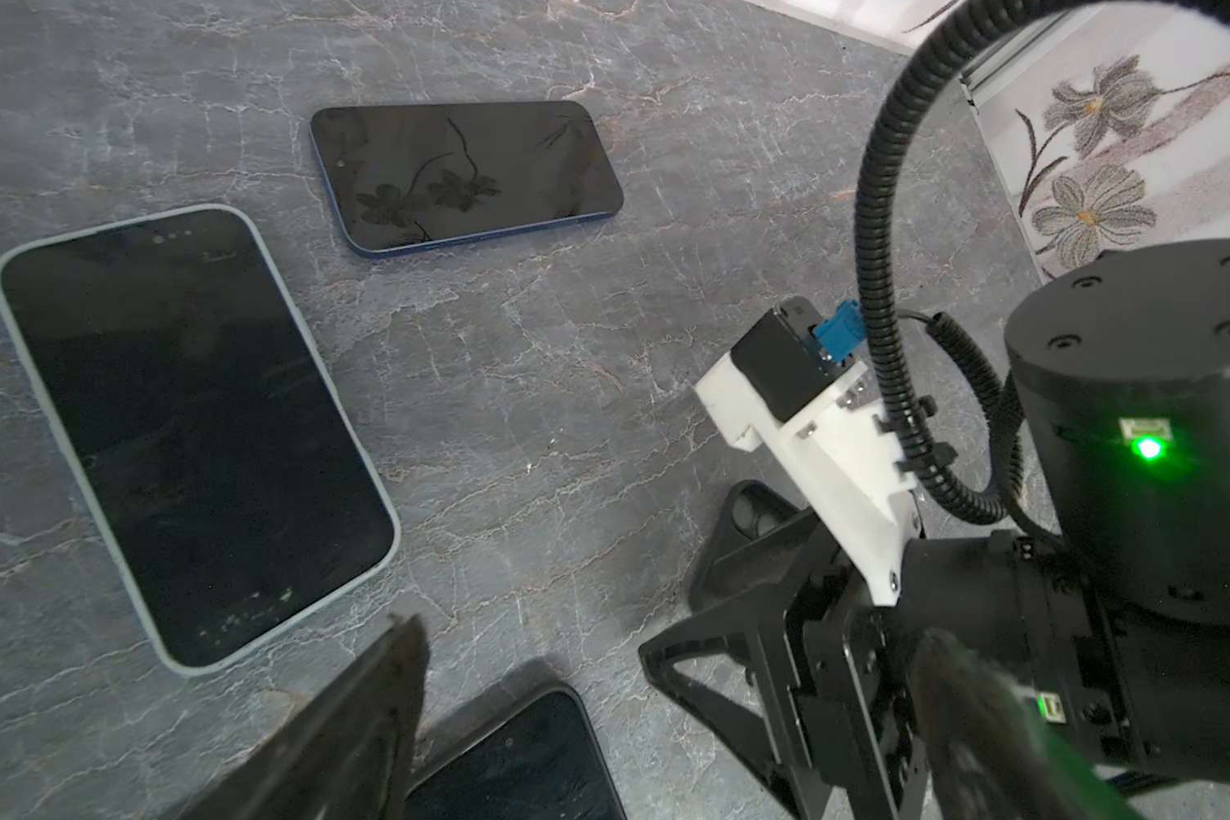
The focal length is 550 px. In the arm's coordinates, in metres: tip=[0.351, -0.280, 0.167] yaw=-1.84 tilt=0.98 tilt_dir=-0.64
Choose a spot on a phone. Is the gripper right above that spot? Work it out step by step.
Phone: at (177, 372)
Going straight down, the gripper lands at: (477, 626)
Offset right in the image ~ -0.115 m
Offset up in the image ~ 0.079 m
Image right, in the arm's axes = (cos(yaw), sin(yaw)) = (cos(-1.84), sin(-1.84)) = (-0.266, -0.964)
Image up, in the arm's axes = (-sin(yaw), cos(yaw)) = (0.964, -0.266)
Move = offset right * image right + offset up * image up = -0.115 * (-0.266, -0.964) + 0.079 * (0.964, -0.266) = (0.107, 0.090) m
Goal = tip + move = (0.351, -0.280) + (0.107, 0.090) = (0.458, -0.190) m
Distance to move = sqrt(0.107**2 + 0.090**2) = 0.140 m
Lined up (within 0.02 m)? 0.140 >= 0.02, so no
